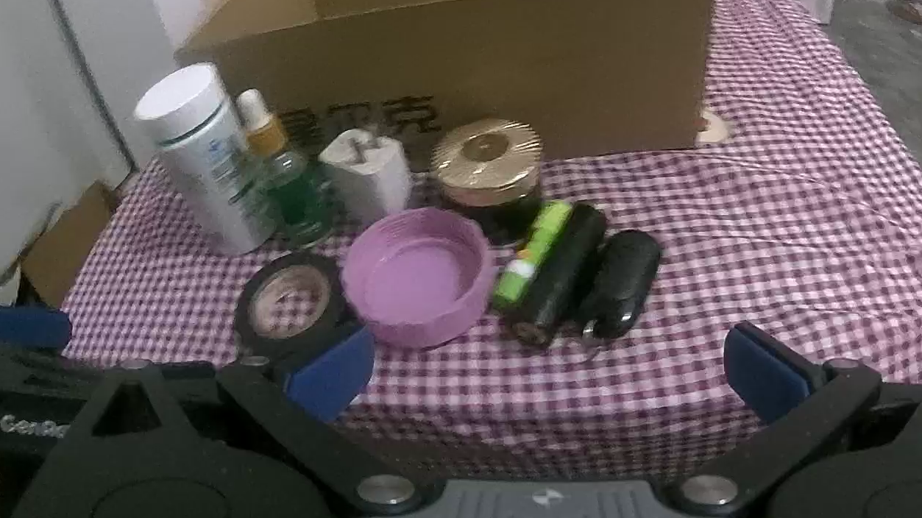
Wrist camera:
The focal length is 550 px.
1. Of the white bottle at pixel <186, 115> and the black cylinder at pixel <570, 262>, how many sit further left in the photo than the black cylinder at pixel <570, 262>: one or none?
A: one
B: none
A
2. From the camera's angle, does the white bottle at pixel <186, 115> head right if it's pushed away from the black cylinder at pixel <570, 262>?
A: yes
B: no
B
